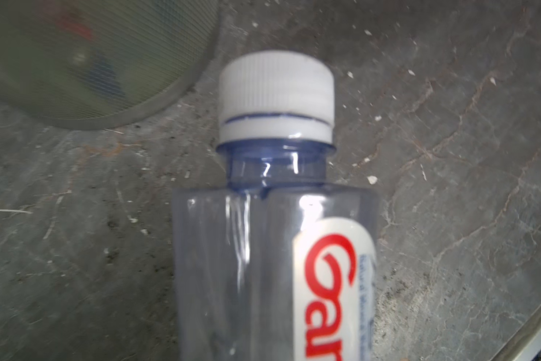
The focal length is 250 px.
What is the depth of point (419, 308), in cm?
18.7
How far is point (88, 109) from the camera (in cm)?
18.7
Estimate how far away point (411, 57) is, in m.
0.239
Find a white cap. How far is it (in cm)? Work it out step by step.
Pixel: (276, 86)
Edge pixels: (276, 50), (276, 137)
Apparent span = 137 - 50 = 87 px
Actual span ~ 2.0 cm
Depth = focal length * actual span / apparent span = 250 * 2.0 / 87 = 5.7 cm
